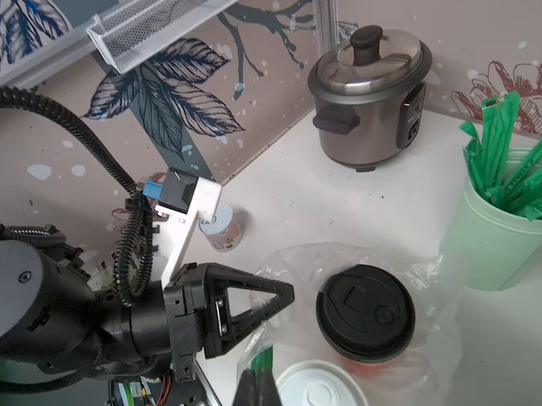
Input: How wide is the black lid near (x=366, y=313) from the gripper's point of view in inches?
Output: 3.4 inches
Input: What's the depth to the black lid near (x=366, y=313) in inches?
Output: 9.6 inches
